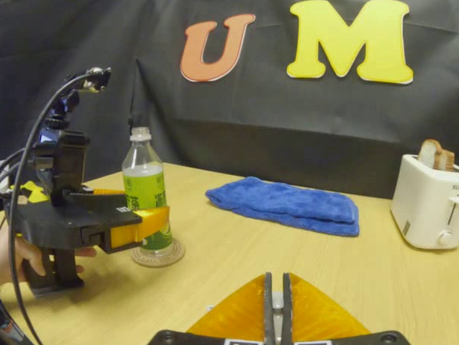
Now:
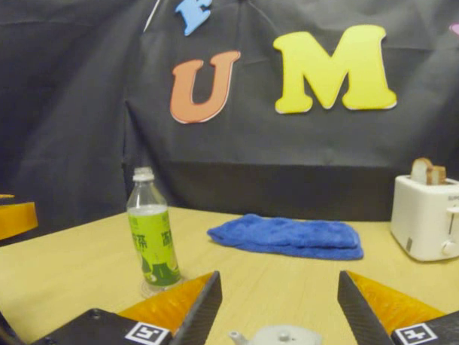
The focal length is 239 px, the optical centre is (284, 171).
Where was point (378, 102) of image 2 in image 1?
[394, 77]
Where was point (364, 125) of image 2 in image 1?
[377, 98]
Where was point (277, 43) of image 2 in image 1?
[294, 8]
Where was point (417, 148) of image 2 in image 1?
[429, 128]
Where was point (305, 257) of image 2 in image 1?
[301, 228]
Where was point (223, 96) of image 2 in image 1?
[235, 57]
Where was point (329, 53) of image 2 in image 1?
[348, 23]
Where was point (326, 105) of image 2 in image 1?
[340, 73]
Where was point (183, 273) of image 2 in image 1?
[175, 236]
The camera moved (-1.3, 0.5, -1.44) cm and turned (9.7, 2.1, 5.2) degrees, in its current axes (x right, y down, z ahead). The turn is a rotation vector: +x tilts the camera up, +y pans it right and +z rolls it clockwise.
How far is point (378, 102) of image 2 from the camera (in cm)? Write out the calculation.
In image 1: (394, 77)
Lens distortion: too large to triangulate
Estimated depth ≈ 59.9 cm
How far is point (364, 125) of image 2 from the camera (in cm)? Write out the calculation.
In image 1: (377, 98)
Lens distortion: too large to triangulate
Estimated depth ≈ 62.3 cm
